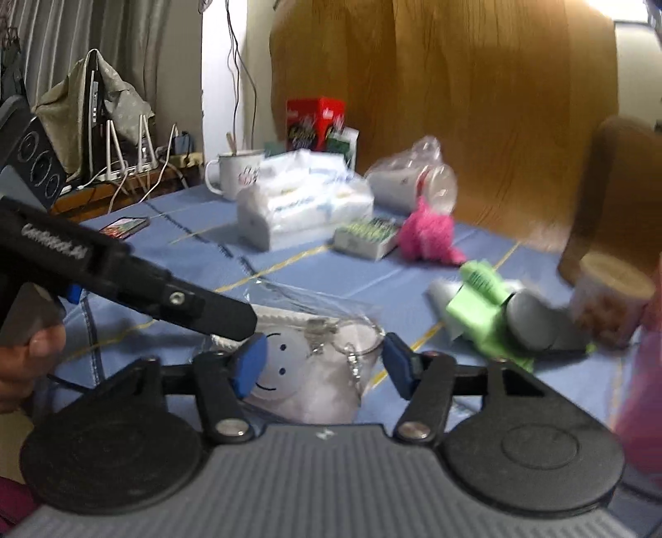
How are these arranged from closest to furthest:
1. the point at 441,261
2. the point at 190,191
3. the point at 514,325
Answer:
the point at 514,325, the point at 441,261, the point at 190,191

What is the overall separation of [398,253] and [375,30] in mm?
482

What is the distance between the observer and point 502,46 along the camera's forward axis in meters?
0.34

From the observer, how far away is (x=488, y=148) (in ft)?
1.44

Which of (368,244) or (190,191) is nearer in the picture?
(368,244)

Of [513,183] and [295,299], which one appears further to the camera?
[513,183]

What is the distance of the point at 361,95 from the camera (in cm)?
56.8

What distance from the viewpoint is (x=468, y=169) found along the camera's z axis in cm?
47.8

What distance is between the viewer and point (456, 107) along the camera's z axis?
17.80 inches

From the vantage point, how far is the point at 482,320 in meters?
0.19

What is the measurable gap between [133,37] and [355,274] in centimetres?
138.7

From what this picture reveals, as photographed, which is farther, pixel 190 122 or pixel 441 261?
pixel 190 122

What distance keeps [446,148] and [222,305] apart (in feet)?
1.66

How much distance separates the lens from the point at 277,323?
0.14 metres

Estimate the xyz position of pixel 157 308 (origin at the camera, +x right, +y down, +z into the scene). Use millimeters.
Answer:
(-66, 17, 110)

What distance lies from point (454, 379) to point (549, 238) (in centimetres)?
45.0

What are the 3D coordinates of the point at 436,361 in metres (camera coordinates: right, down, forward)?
(0.035, 0.030, 0.088)

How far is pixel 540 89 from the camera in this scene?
0.33m

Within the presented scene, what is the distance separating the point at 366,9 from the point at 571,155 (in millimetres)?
478

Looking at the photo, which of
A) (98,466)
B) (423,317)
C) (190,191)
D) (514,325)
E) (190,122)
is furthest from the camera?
(190,122)

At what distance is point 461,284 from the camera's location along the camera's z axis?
0.24 m

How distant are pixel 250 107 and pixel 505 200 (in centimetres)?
72.6

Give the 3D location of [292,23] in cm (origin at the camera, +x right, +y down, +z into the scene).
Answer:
(-7.3, -59.4, 58.3)
